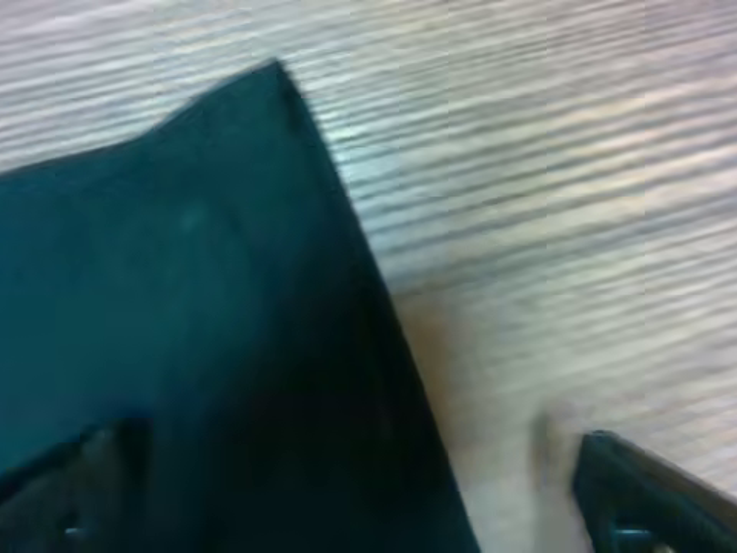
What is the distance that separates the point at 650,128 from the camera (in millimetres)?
133

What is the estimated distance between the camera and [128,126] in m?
0.120

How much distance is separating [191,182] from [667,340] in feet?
0.412

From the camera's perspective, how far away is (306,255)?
120 millimetres

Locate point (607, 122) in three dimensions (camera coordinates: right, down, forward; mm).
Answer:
(62, -40, 132)

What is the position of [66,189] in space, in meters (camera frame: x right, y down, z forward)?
(-0.073, -0.021, 0.116)

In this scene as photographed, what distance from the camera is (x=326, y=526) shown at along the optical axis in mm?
115

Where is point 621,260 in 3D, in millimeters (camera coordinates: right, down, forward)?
(64, -4, 130)

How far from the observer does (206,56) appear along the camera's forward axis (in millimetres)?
123

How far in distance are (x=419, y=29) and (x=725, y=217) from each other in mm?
94

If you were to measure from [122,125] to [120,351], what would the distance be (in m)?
0.055

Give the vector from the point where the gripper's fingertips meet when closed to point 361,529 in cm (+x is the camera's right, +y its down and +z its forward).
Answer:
(0.3, 2.5, 2.1)

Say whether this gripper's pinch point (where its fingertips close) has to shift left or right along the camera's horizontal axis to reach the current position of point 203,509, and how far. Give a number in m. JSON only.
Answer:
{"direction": "left", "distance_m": 0.034}

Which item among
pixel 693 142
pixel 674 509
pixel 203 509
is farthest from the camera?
pixel 693 142

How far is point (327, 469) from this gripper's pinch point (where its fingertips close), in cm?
2.5

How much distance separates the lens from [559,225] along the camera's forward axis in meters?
0.128

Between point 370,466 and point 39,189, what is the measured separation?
103mm

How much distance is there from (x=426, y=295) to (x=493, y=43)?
0.225 feet

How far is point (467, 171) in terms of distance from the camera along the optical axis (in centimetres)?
12.6

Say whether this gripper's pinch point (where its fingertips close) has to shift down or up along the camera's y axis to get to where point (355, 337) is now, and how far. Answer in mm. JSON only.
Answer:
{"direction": "up", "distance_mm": 20}

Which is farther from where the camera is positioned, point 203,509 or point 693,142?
point 693,142

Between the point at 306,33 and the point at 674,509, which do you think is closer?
the point at 674,509

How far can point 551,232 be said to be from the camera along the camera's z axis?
5.03 inches

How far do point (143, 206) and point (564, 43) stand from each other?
115 millimetres

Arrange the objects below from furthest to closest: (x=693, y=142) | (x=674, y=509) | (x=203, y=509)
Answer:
(x=693, y=142) → (x=203, y=509) → (x=674, y=509)

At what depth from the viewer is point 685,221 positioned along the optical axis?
0.432 feet

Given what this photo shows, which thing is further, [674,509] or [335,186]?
[335,186]
